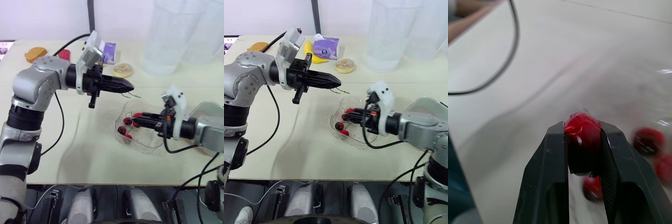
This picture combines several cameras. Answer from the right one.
From where this photo was taken, how far away is the red cherry seen at [583, 133] in inches? A rough figure will do. Leave out the unit. 3
What's the spatial distance between the red cherry seen at [583, 133] and pixel [494, 164] in inches? A rough figure will do. Leave out the unit. 8
What depth would a depth sensor at the camera report for pixel [530, 98] in inches? A rough figure will do. Leave out the unit. 12
Does the camera see pixel [540, 101] at a greater distance than pixel [609, 147]? Answer yes or no. yes
Estimate, in the real 3D scene, the distance from pixel [530, 98] to pixel [609, 147]. Give it in inches. A rough figure will do. Leave out the unit. 10
Between pixel [555, 130] and pixel [665, 125], how far is it in inches? A rough figure will do. Leave out the unit. 6
How far is pixel [494, 164] from me, looking through this camera in inches? A rough figure will do. Leave out the unit. 10
Checking: how far is pixel [540, 101] from pixel [563, 138] in inches? A rough figure will do. Leave out the unit. 9
